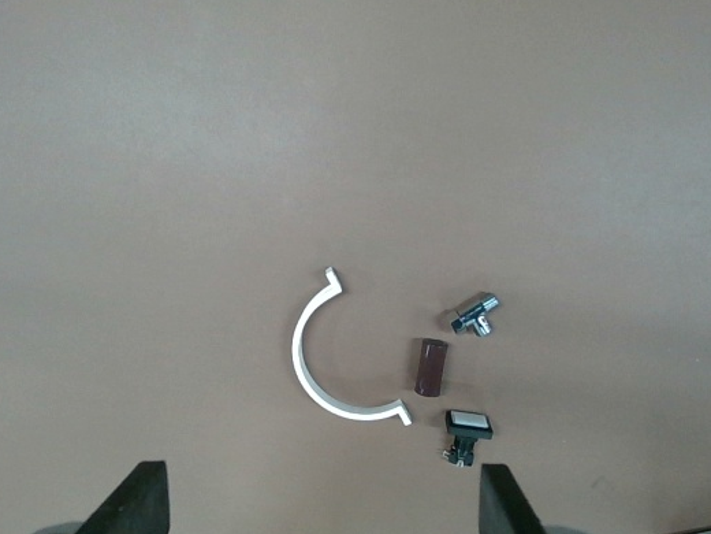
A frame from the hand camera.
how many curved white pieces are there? just one
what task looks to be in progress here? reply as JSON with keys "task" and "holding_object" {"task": "unclear, possibly about to pick up small parts from a flat surface", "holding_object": false}
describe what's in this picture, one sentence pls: A top-down view of a plain brownish-grey surface with a white C-shaped piece, a dark brown cylinder, a shiny metal T-shaped fitting and a small black part with a pale rectangular top, with two dark gripper fingers at the bottom edge.
Give me the depth of the spot @ (468, 431). I need it in centimeters. Number only. 58.8
